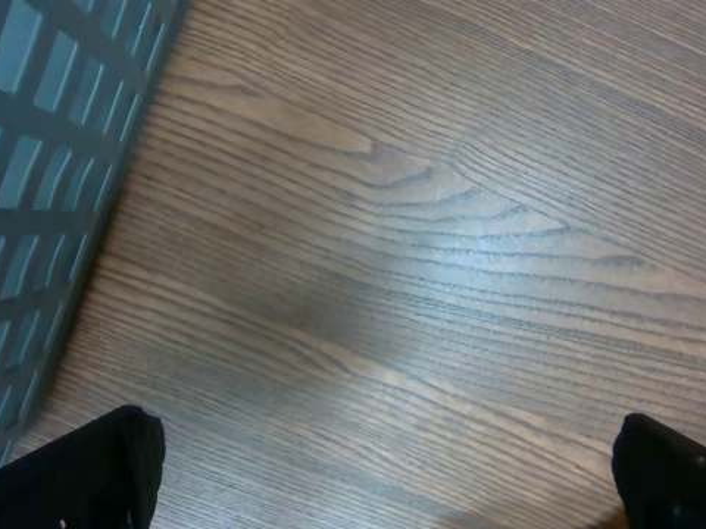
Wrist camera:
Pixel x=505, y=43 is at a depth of 28.6 centimeters.
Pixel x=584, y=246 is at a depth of 29.2 centimeters.
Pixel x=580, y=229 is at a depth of 29.1 centimeters.
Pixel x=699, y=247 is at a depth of 29.2 centimeters.
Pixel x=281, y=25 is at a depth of 28.4 centimeters.
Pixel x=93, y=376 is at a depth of 29.2 centimeters.
